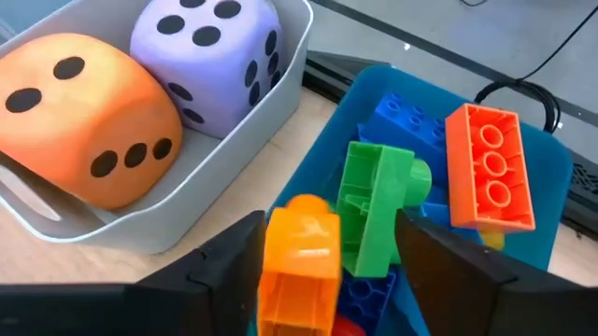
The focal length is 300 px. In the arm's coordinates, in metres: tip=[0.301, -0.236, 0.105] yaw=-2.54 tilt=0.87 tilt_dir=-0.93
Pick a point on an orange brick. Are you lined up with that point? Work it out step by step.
Orange brick: pixel (301, 262)
Where the gripper would land if lowered vertically: (327, 227)
Offset right in the image ~ -0.010 m
Offset up in the image ~ -0.013 m
Image right, in the arm's axes = (cos(yaw), sin(yaw)) = (cos(-2.54), sin(-2.54)) = (-0.824, -0.566)
Image up, in the arm's axes = (-sin(yaw), cos(yaw)) = (0.566, -0.824)
Move = offset right * image right + offset up * image up = -0.010 * (-0.824, -0.566) + (-0.013) * (0.566, -0.824) = (0.001, 0.016) m
Goal = tip + move = (0.301, -0.236) + (0.001, 0.016) = (0.302, -0.220) m
Distance to move = sqrt(0.001**2 + 0.016**2) = 0.016 m
Lined up (within 0.02 m)? 0.016 < 0.02, so yes
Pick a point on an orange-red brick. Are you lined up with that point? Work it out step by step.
Orange-red brick: pixel (487, 168)
Where the gripper would land if lowered vertically: (327, 227)
Offset right in the image ~ 0.085 m
Offset up in the image ~ 0.040 m
Image right, in the arm's axes = (cos(yaw), sin(yaw)) = (cos(-2.54), sin(-2.54)) = (-0.824, -0.566)
Image up, in the arm's axes = (-sin(yaw), cos(yaw)) = (0.566, -0.824)
Move = offset right * image right + offset up * image up = 0.085 * (-0.824, -0.566) + 0.040 * (0.566, -0.824) = (-0.047, -0.081) m
Goal = tip + move = (0.301, -0.236) + (-0.047, -0.081) = (0.254, -0.317) m
Distance to move = sqrt((-0.047)**2 + (-0.081)**2) = 0.094 m
Lined up (within 0.02 m)? 0.094 >= 0.02, so no
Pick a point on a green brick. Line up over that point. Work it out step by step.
Green brick: pixel (380, 207)
Where the gripper would land if lowered vertically: (327, 227)
Offset right in the image ~ 0.025 m
Offset up in the image ~ 0.015 m
Image right, in the arm's axes = (cos(yaw), sin(yaw)) = (cos(-2.54), sin(-2.54)) = (-0.824, -0.566)
Image up, in the arm's axes = (-sin(yaw), cos(yaw)) = (0.566, -0.824)
Move = offset right * image right + offset up * image up = 0.025 * (-0.824, -0.566) + 0.015 * (0.566, -0.824) = (-0.012, -0.027) m
Goal = tip + move = (0.301, -0.236) + (-0.012, -0.027) = (0.289, -0.263) m
Distance to move = sqrt((-0.012)**2 + (-0.027)**2) = 0.030 m
Lined up before the move (within 0.02 m)? 0.030 >= 0.02, so no
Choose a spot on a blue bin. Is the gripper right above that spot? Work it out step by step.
Blue bin: pixel (552, 177)
Where the gripper would land if lowered vertically: (327, 227)
Offset right in the image ~ 0.129 m
Offset up in the image ~ 0.043 m
Image right, in the arm's axes = (cos(yaw), sin(yaw)) = (cos(-2.54), sin(-2.54)) = (-0.824, -0.566)
Image up, in the arm's axes = (-sin(yaw), cos(yaw)) = (0.566, -0.824)
Move = offset right * image right + offset up * image up = 0.129 * (-0.824, -0.566) + 0.043 * (0.566, -0.824) = (-0.082, -0.108) m
Goal = tip + move = (0.301, -0.236) + (-0.082, -0.108) = (0.219, -0.344) m
Distance to move = sqrt((-0.082)**2 + (-0.108)**2) = 0.136 m
Lined up (within 0.02 m)? 0.136 >= 0.02, so no
